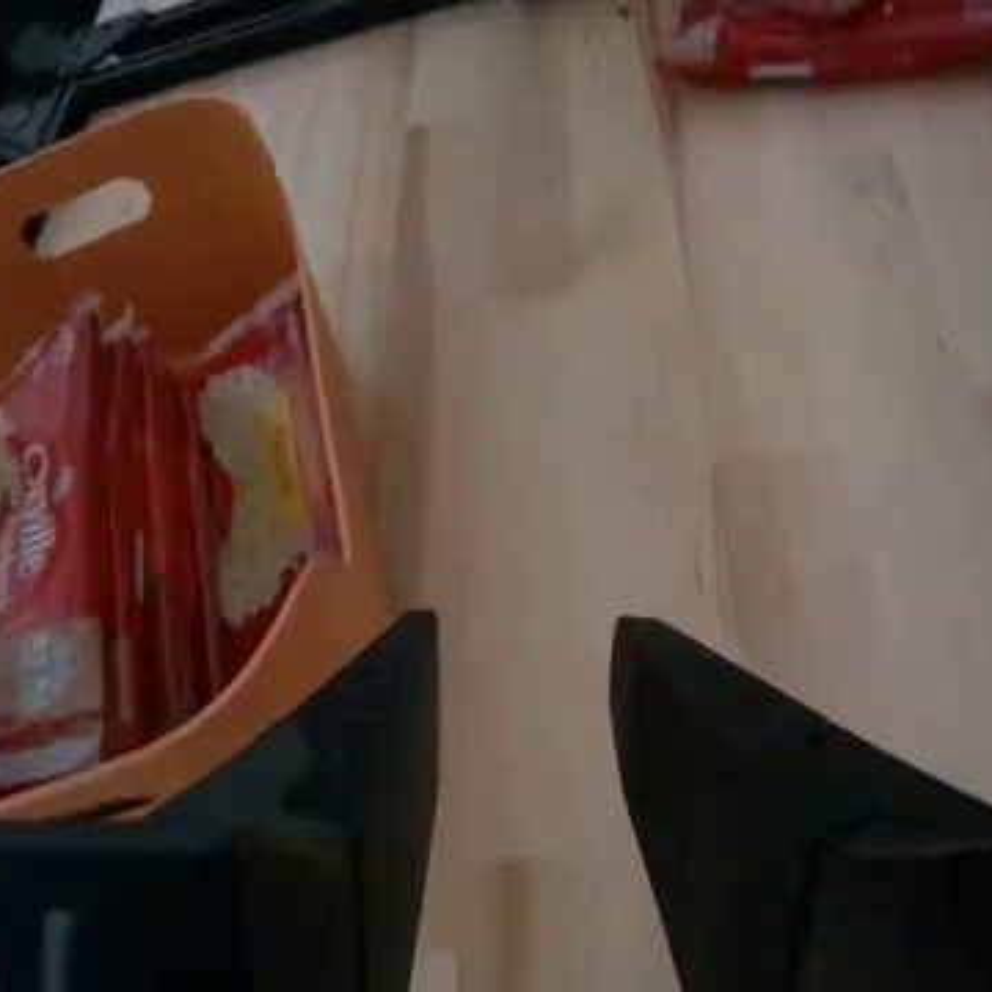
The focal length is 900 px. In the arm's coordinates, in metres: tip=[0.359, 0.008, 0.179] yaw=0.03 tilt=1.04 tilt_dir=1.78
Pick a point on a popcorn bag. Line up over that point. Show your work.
Popcorn bag: pixel (70, 409)
Spot straight below the gripper: (697, 960)
Offset right in the image ~ -0.167 m
Offset up in the image ~ 0.155 m
Image right, in the arm's axes = (cos(yaw), sin(yaw)) = (cos(0.03), sin(0.03)) = (1.000, 0.030)
Image up, in the arm's axes = (-sin(yaw), cos(yaw)) = (-0.030, 1.000)
Move = offset right * image right + offset up * image up = -0.167 * (1.000, 0.030) + 0.155 * (-0.030, 1.000) = (-0.172, 0.150) m
Target = tip + move = (0.359, 0.008) + (-0.172, 0.150) = (0.187, 0.158) m
Length of the move = sqrt((-0.172)**2 + 0.150**2) = 0.228 m
Lined up before moving (within 0.02 m)? 0.228 >= 0.02, so no
